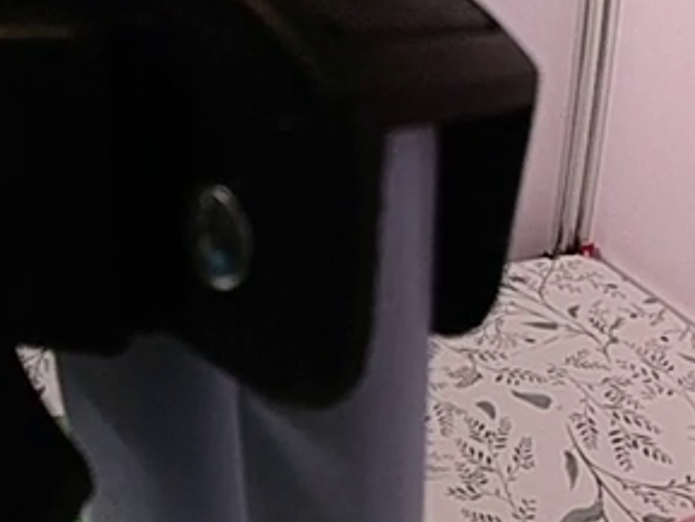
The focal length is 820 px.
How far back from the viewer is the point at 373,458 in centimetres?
5.3

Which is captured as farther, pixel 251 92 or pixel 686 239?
pixel 686 239

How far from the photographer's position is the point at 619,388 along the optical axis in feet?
1.976

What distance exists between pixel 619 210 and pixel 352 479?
0.826m

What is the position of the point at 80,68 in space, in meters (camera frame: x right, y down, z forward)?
(-0.016, -0.012, 0.048)

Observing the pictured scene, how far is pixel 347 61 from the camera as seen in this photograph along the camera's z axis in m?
0.043

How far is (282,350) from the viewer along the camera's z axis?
48 mm

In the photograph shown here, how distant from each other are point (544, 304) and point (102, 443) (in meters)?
0.687

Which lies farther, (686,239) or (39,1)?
(686,239)

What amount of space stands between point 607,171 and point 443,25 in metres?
0.835

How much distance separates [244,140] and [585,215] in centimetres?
87.8

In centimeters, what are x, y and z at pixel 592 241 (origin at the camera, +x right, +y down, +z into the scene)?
(26.9, -2.4, 87.6)

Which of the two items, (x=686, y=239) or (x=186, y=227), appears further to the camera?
(x=686, y=239)

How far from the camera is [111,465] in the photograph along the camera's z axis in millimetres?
76

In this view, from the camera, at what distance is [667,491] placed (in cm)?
48.8

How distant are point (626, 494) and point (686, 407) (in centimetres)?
12.8

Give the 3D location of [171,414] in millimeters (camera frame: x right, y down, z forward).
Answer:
(-16, 14, 74)

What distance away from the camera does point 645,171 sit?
779mm

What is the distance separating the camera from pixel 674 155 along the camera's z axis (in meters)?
0.738

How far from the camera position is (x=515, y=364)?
631 millimetres

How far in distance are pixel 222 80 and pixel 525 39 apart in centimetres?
81.0
